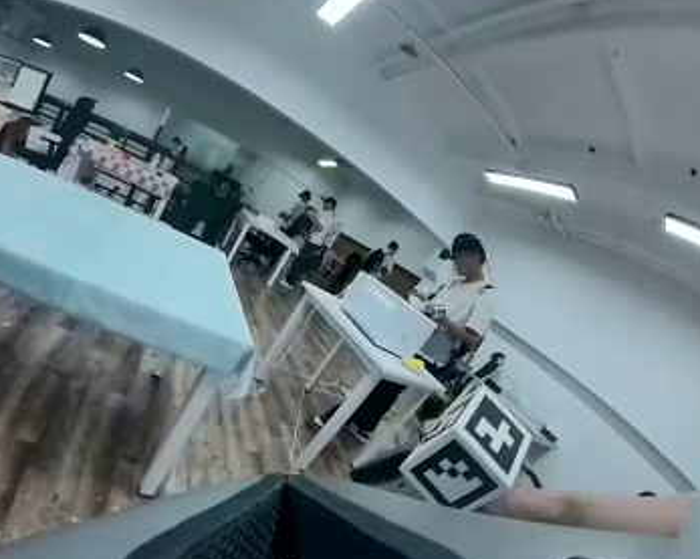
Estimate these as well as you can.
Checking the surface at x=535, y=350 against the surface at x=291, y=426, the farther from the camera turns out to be the surface at x=535, y=350.
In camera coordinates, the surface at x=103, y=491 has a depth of 0.63 m.
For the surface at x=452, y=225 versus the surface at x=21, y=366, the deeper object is the surface at x=452, y=225.
